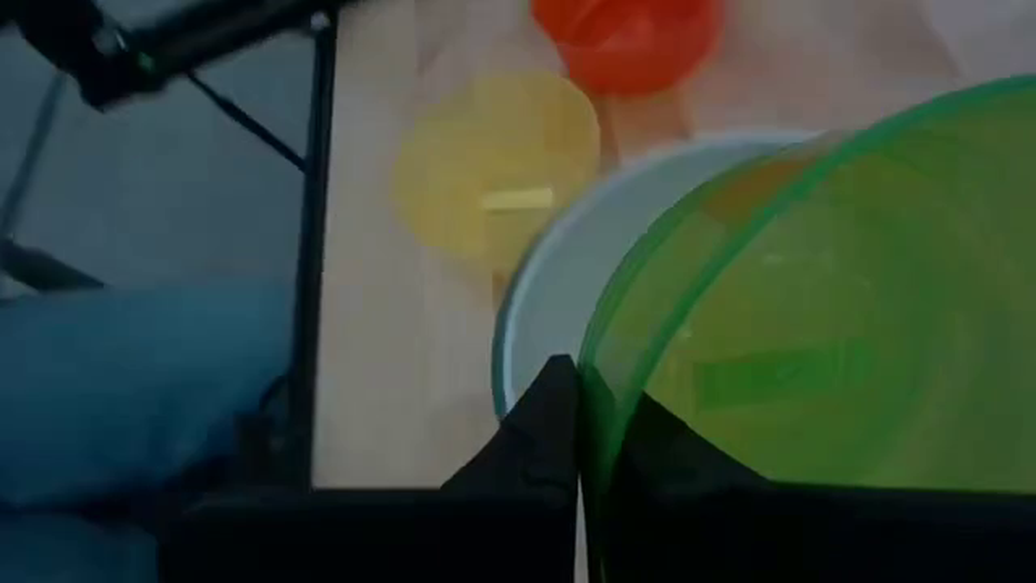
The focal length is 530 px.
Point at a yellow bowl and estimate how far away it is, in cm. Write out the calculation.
Pixel: (502, 146)
Edge pixels: (423, 242), (566, 81)
Apparent size = √((566 - 423)² + (242 - 81)²) = 215 px
Real size ≈ 14.3 cm
Distance from the camera = focal length · real size / apparent size = 530 · 14.3 / 215 = 35.3 cm
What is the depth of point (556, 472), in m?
0.06
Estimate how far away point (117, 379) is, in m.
0.47
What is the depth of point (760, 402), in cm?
13.0
